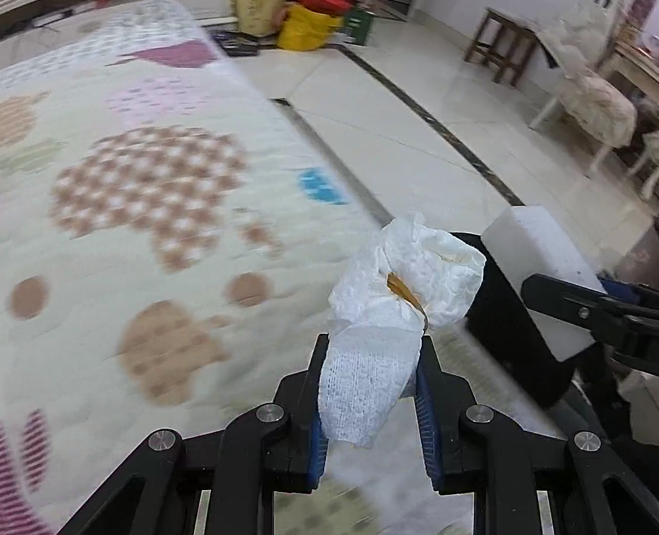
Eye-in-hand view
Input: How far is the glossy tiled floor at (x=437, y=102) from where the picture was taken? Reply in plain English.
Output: From the lens, the glossy tiled floor at (x=437, y=102) is about 61.0 in away.
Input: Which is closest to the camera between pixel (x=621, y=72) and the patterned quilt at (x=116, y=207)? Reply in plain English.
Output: Comparing pixel (x=621, y=72) and the patterned quilt at (x=116, y=207), the smaller distance from the camera belongs to the patterned quilt at (x=116, y=207).
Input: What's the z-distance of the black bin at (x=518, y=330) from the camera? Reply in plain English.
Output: In this image, the depth of the black bin at (x=518, y=330) is roughly 6.7 in.
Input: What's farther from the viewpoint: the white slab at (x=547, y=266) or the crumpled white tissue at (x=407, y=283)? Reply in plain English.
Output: Depth comparison of the white slab at (x=547, y=266) and the crumpled white tissue at (x=407, y=283): the farther is the white slab.
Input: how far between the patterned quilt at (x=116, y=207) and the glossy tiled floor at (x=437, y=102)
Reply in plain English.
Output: The actual distance between the patterned quilt at (x=116, y=207) and the glossy tiled floor at (x=437, y=102) is close to 66.4 in.
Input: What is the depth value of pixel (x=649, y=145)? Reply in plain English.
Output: The distance between the lens and pixel (x=649, y=145) is 60.7 in.
